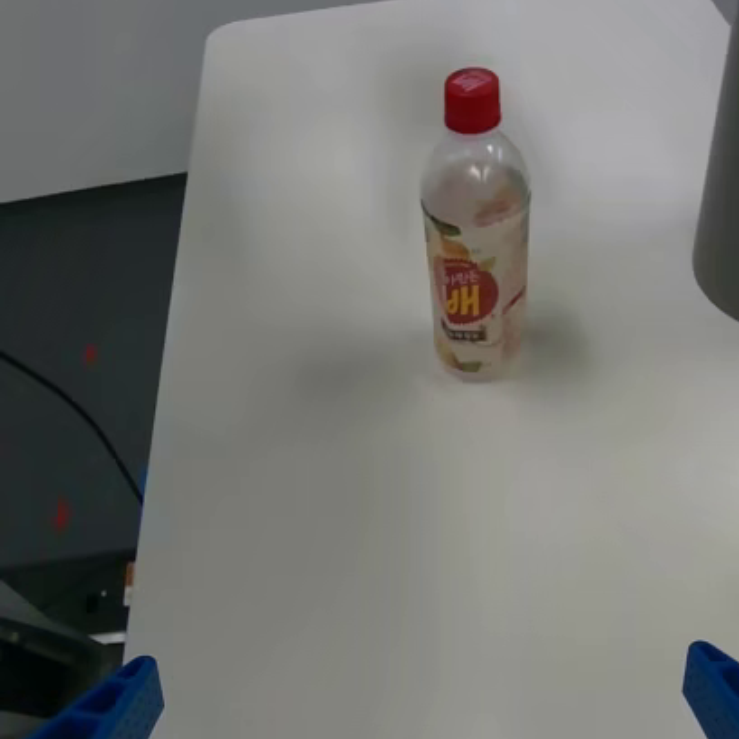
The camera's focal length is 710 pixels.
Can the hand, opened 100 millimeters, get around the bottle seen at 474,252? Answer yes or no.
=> Yes.
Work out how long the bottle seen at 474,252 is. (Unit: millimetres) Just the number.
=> 200
